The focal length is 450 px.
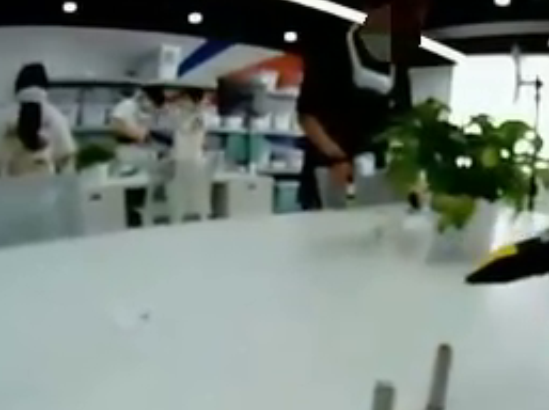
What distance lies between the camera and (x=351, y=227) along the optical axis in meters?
1.216

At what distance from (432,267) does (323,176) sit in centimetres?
88.1

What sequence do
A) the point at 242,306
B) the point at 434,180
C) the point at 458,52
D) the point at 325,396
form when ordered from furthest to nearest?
1. the point at 458,52
2. the point at 434,180
3. the point at 242,306
4. the point at 325,396

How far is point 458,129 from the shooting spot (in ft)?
2.741

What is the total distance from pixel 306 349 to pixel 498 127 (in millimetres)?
626

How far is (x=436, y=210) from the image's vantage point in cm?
84.8

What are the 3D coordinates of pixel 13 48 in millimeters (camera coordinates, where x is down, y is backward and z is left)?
(-1759, -4100, 2861)

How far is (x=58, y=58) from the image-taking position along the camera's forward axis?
4.440 m

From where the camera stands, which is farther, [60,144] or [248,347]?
[60,144]

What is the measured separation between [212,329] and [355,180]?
3.777 ft

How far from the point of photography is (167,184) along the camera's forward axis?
3.045m

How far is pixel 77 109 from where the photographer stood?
15.077 feet

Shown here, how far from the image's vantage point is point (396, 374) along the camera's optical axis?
38.7 centimetres

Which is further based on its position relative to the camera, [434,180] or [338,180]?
[338,180]

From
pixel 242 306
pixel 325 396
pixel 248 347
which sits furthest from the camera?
pixel 242 306

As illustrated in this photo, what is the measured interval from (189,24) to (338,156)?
13.411ft

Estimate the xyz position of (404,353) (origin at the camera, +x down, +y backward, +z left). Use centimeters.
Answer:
(15.2, -43.1, -13.2)

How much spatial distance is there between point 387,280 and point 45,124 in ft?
7.660

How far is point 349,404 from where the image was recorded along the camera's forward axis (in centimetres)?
33.6

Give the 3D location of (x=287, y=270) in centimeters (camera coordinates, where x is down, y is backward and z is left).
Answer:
(11.1, -77.1, -2.1)

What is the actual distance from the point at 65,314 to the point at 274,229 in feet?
2.349

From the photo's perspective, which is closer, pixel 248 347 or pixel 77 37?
pixel 248 347

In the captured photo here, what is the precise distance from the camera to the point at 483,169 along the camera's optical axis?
2.627ft
